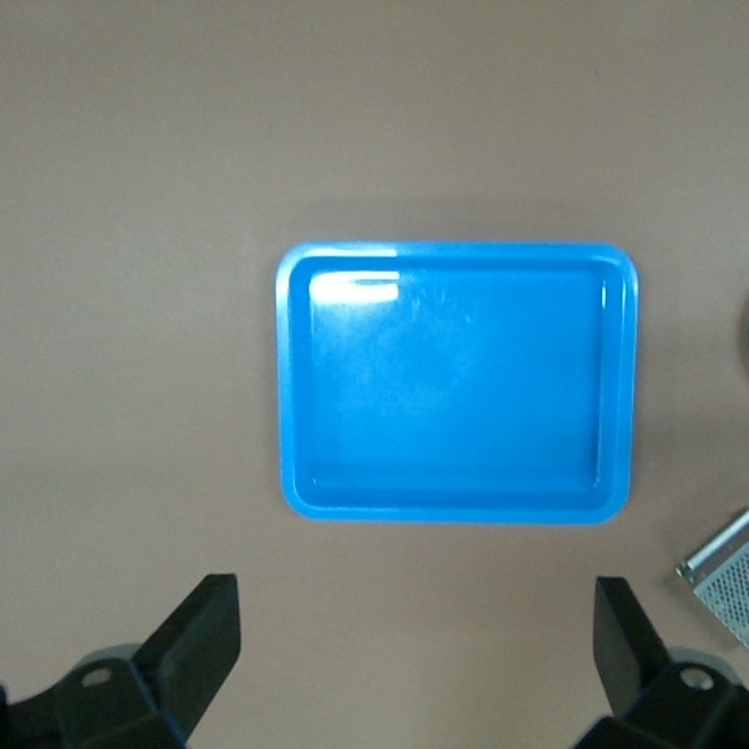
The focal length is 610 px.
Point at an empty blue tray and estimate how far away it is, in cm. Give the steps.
Position in the image: (457, 383)
Endpoints: (278, 383), (634, 383)
Apparent span = 634 - 278 = 356 px
True span ~ 33.8 cm
Depth = focal length * true span / apparent span = 610 * 33.8 / 356 = 57.9 cm
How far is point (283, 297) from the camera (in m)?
0.564
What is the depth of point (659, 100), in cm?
56.2
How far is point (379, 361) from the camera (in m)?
0.594
